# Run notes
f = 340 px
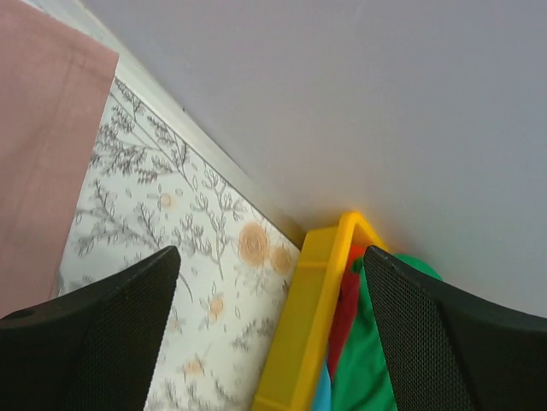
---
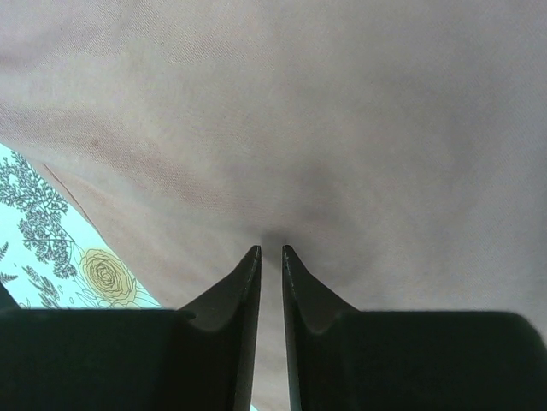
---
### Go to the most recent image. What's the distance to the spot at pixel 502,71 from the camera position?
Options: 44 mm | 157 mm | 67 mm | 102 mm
102 mm

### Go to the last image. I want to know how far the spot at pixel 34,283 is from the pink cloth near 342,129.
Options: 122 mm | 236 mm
236 mm

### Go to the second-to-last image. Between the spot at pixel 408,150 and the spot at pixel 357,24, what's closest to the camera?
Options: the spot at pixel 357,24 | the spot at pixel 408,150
the spot at pixel 357,24

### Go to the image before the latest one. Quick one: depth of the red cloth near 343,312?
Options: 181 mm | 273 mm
273 mm

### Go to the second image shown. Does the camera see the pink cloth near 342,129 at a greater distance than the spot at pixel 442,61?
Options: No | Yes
Yes

